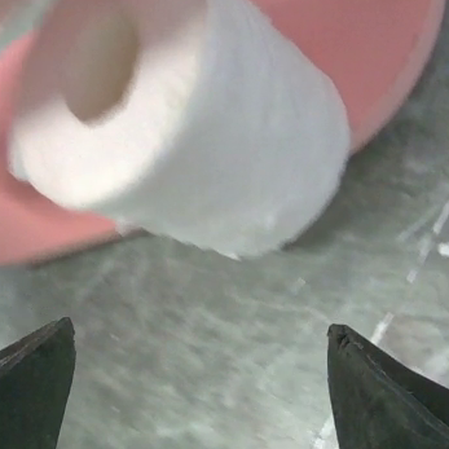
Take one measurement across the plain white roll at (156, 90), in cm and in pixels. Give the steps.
Real size ~ 13.7 cm
Endpoints: (32, 54), (348, 147)
Size in pixels = sqrt((348 - 32)**2 + (147 - 54)**2) = 329 px
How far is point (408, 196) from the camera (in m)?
0.261
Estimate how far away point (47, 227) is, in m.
0.376
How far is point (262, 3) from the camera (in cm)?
30.0
